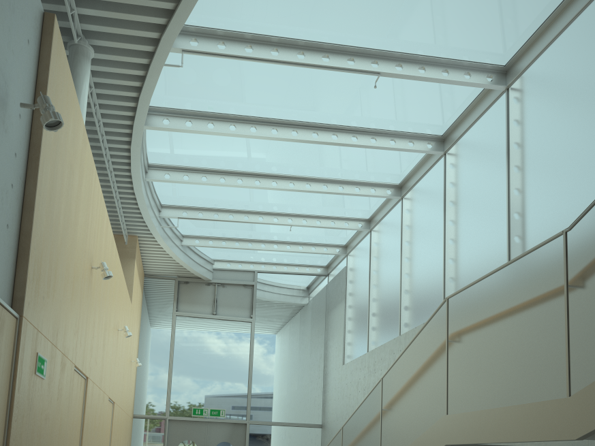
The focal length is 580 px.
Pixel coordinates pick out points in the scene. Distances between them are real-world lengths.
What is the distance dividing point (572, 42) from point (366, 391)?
6926 millimetres

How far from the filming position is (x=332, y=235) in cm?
1349

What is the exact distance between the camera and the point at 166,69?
7790mm

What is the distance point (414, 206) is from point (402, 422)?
5.52 metres

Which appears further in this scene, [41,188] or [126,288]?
[126,288]

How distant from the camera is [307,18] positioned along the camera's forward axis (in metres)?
7.03

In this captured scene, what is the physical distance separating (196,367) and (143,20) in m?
9.52

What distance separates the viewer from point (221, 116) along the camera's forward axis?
8.81m

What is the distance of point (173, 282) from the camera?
1473cm

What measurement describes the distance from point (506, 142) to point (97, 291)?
527 cm

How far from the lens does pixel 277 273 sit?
606 inches

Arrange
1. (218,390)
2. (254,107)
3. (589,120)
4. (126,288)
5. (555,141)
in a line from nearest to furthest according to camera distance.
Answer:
(589,120) → (555,141) → (254,107) → (126,288) → (218,390)

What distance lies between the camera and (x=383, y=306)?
11.1 metres

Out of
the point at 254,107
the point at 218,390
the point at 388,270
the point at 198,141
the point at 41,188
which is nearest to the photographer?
the point at 41,188

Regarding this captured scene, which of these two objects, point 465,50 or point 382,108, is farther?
point 382,108

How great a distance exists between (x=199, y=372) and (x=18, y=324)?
1093cm

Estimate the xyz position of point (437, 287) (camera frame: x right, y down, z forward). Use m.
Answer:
(2.13, 0.97, 8.88)

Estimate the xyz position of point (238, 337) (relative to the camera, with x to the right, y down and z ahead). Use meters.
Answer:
(-1.50, 2.84, 14.55)

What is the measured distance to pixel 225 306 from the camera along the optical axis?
1483cm

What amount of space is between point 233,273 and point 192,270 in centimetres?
140

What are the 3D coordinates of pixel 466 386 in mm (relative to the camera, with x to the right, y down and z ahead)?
(1315, 1235, 4327)

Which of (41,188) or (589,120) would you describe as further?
(589,120)

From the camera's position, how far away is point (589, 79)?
6.30 m
